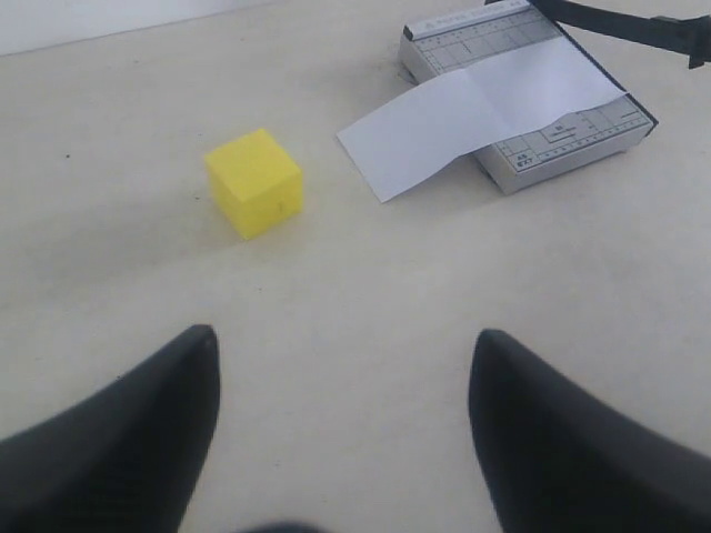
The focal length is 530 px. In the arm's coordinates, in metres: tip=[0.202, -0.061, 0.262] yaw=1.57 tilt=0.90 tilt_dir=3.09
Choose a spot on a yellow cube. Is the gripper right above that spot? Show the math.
Yellow cube: pixel (256, 178)
Spot straight below the gripper: (305, 503)
Error right in the picture ≈ -0.054 m
Error up in the picture ≈ 0.239 m
Picture right, in the arm's axes = (cos(yaw), sin(yaw)) = (cos(1.57), sin(1.57)) = (0.001, 1.000)
Picture up, in the arm's axes = (-sin(yaw), cos(yaw)) = (-1.000, 0.001)
Move = error right × picture right + error up × picture up = -0.054 × (0.001, 1.000) + 0.239 × (-1.000, 0.001) = (-0.239, -0.054) m
Target = tip + move = (0.202, -0.061) + (-0.239, -0.054) = (-0.037, -0.115) m
Length of the move = √((-0.239)² + (-0.054)²) = 0.245 m
Lined up (within 0.02 m)? 0.245 ≥ 0.02, so no
